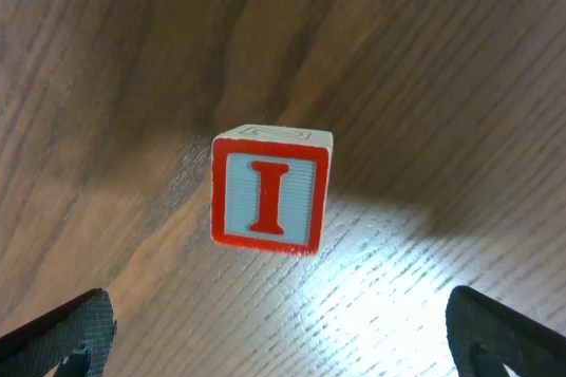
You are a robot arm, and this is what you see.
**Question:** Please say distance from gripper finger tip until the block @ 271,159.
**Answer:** Around 43mm to the block @ 271,159.

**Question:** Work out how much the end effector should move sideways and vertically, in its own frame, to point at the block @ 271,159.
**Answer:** You'd move 1mm to the left and 43mm up.

